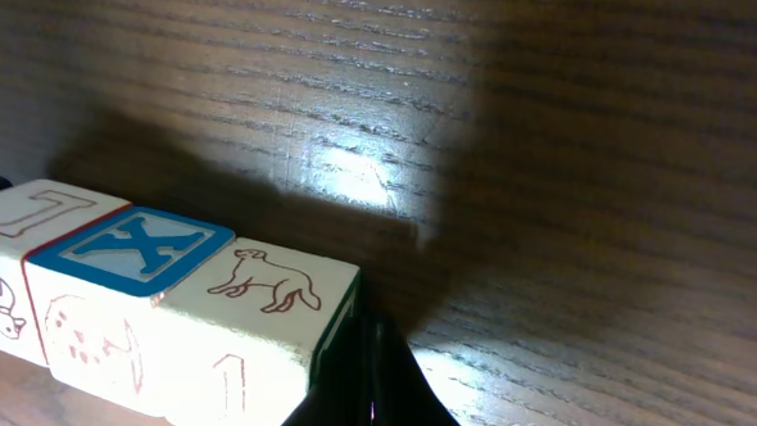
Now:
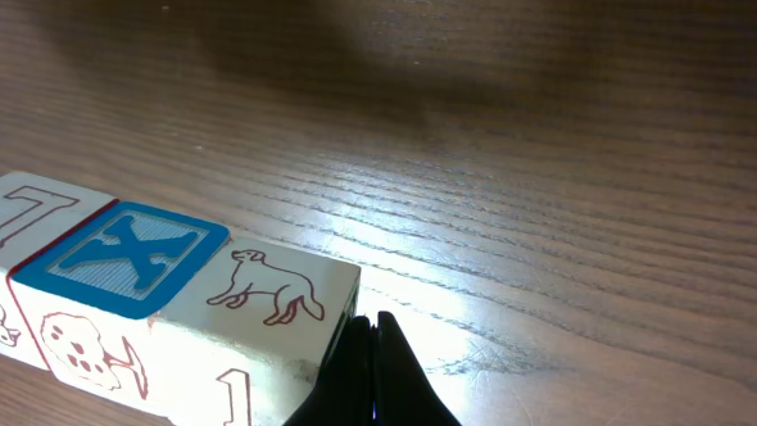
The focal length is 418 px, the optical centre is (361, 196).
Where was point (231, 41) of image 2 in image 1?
[85, 24]
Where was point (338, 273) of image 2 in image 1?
moved
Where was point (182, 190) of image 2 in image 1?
hidden
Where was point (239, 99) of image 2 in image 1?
[112, 123]
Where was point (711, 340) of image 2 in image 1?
out of view
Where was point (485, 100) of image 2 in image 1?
[538, 164]
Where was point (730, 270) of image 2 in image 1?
out of view
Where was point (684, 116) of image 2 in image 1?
out of view
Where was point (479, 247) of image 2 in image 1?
[504, 395]
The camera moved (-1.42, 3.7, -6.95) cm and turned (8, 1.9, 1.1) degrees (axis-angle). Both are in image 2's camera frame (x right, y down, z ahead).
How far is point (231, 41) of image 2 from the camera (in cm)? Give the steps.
In image 1: (85, 24)
Lens distortion: small
Without the rotation = (85, 24) rotated by (-8, -1.9, -1.1) degrees = (75, 91)
Disparity in x = 75 − 231 = -156 px
Pixels from centre = 75 − 361 = -286 px
Depth = (focal length × move right − pixels from centre × move ahead) / disparity = (418 × (-1.42) − (-286) × (-6.95)) / (-156) = (-593.56 − 1987.7) / (-156) = -2581.26 / (-156) = 16.5 cm
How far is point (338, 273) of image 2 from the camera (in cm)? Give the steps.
In image 1: it moved, so can't triangulate
Depth by eye ≈ 9.3 cm
